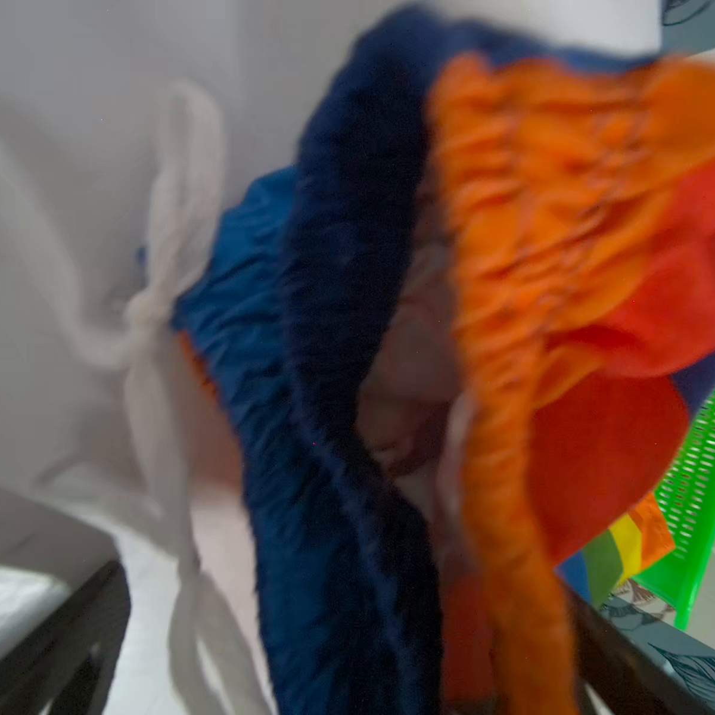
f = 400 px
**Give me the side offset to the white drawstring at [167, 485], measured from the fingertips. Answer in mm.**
37 mm to the left

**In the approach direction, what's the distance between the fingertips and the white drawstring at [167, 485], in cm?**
1.5 cm

